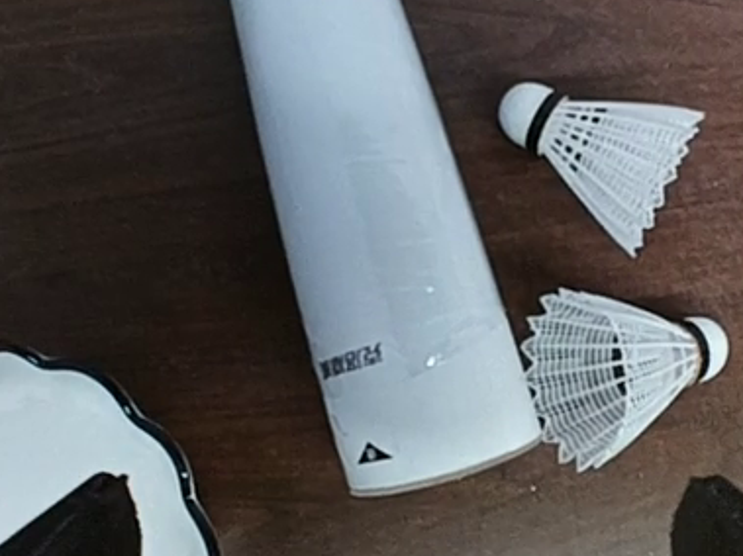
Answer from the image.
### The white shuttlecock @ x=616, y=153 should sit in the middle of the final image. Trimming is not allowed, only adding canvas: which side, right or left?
Right

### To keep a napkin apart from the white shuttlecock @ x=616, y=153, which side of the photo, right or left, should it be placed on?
Left

